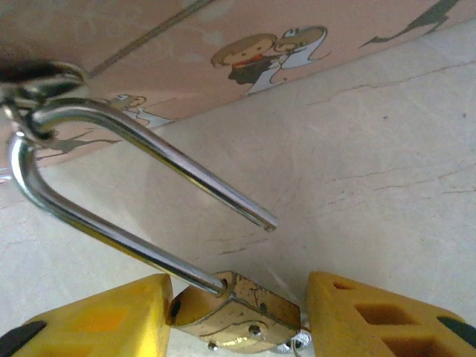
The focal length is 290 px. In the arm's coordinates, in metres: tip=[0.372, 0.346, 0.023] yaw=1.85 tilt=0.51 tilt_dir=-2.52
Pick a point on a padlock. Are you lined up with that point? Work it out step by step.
Padlock: pixel (225, 309)
Where the gripper would land: (239, 289)
Offset right in the picture ≈ -0.001 m
Offset up in the picture ≈ 0.001 m
Picture right, in the arm's axes = (cos(yaw), sin(yaw)) = (cos(1.85), sin(1.85)) = (-0.276, 0.961)
Picture up, in the arm's axes = (-sin(yaw), cos(yaw)) = (-0.961, -0.276)
Move = offset right · picture right + offset up · picture up = -0.001 · (-0.276, 0.961) + 0.001 · (-0.961, -0.276) = (-0.001, -0.001) m
New position = tip + move = (0.372, 0.346) + (-0.001, -0.001) = (0.371, 0.345) m
Distance to move = √((-0.001)² + (-0.001)²) = 0.001 m
Lined up (within 0.02 m)? 0.001 < 0.02, so yes
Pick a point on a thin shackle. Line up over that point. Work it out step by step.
Thin shackle: pixel (68, 109)
Where the gripper would land: (239, 289)
Offset right in the picture ≈ -0.021 m
Offset up in the picture ≈ 0.047 m
Picture right, in the arm's axes = (cos(yaw), sin(yaw)) = (cos(1.85), sin(1.85)) = (-0.276, 0.961)
Picture up, in the arm's axes = (-sin(yaw), cos(yaw)) = (-0.961, -0.276)
Move = offset right · picture right + offset up · picture up = -0.021 · (-0.276, 0.961) + 0.047 · (-0.961, -0.276) = (-0.039, -0.033) m
New position = tip + move = (0.372, 0.346) + (-0.039, -0.033) = (0.333, 0.313) m
Distance to move = √((-0.039)² + (-0.033)²) = 0.051 m
Lined up already (within 0.02 m)? 0.051 ≥ 0.02, so no
